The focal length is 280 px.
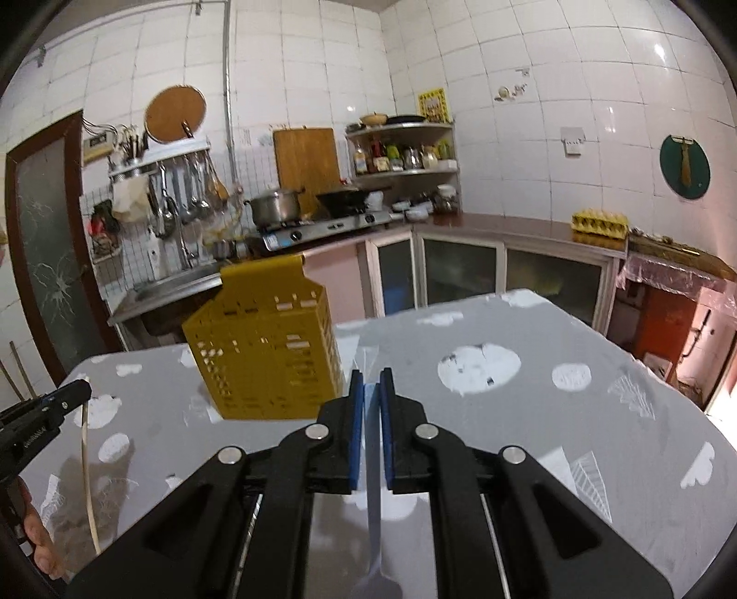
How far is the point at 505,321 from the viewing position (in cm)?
42.8

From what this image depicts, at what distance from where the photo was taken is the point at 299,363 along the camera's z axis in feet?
0.879

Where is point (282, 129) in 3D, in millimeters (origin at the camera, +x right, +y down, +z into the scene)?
(-538, -1065, 1462)

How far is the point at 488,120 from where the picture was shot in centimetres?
141.7

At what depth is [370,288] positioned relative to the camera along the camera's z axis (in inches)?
57.53

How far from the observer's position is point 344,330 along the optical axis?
1.509ft

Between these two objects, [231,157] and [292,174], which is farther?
[292,174]

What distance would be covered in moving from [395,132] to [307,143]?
1.934 ft

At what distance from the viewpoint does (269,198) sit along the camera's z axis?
47.09 inches

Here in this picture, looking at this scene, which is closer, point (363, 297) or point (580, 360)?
point (580, 360)

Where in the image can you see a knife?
(374,497)

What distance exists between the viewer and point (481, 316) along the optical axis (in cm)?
45.2

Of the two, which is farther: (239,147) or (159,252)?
(239,147)

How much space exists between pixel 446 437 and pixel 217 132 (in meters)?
1.765

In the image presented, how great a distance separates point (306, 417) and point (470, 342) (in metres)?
0.246

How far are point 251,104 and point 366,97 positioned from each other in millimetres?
911

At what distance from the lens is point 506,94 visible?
1.237 m

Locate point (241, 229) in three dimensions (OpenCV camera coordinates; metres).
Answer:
(-0.734, -0.418, 1.475)
